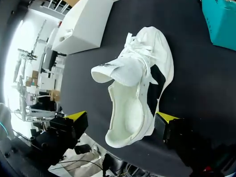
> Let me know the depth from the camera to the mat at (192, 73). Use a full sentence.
Measured from the camera, the mat at (192, 73) is 0.170 m away.
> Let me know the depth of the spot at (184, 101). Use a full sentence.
Measured from the camera, the spot at (184, 101) is 0.182 m away.
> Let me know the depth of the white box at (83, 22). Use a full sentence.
Measured from the camera, the white box at (83, 22) is 0.273 m away.
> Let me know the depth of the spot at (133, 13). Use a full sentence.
Measured from the camera, the spot at (133, 13) is 0.279 m away.
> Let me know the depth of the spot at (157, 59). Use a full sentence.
Measured from the camera, the spot at (157, 59) is 0.174 m away.
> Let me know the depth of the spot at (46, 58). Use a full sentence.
Measured from the camera, the spot at (46, 58) is 1.413 m away.
